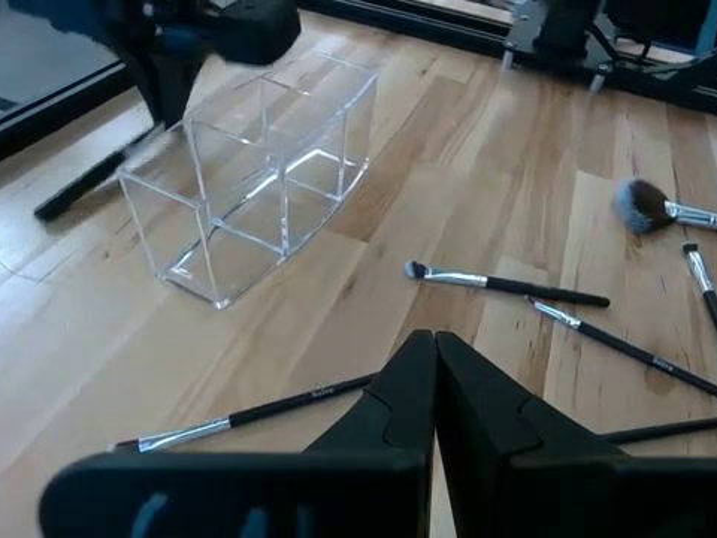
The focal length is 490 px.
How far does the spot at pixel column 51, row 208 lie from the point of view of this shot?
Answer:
The camera is 336mm from the spot at pixel column 51, row 208.
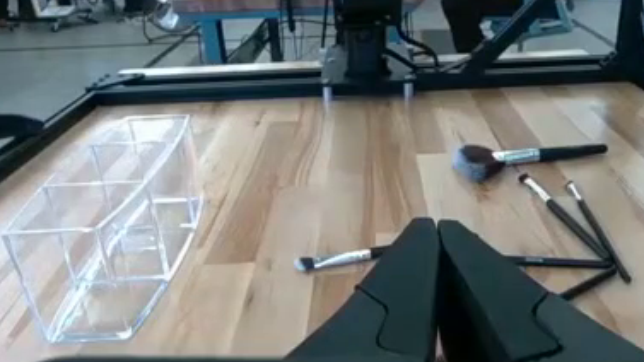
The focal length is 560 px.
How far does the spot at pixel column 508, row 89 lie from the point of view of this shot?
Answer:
The camera is 710mm from the spot at pixel column 508, row 89.
